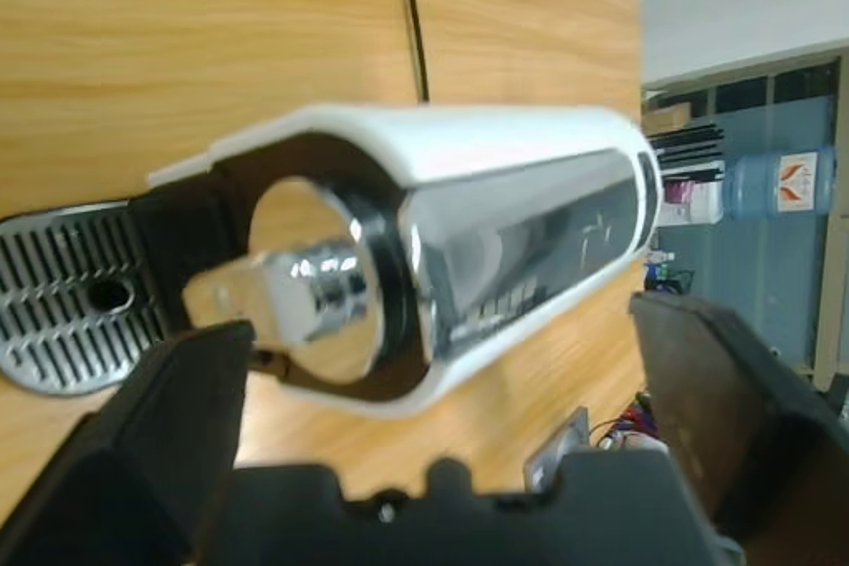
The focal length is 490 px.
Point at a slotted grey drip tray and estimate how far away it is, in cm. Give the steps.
Location: (67, 315)
Endpoints: (33, 214), (92, 391)
Size in pixels = sqrt((92 - 33)^2 + (391 - 214)^2) = 187 px
Physical size ≈ 8.4 cm
Depth = focal length * physical size / size in pixels = 490 * 8.4 / 187 = 22.0 cm
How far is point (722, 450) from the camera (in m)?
0.083
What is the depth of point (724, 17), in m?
1.329
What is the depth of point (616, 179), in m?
0.218
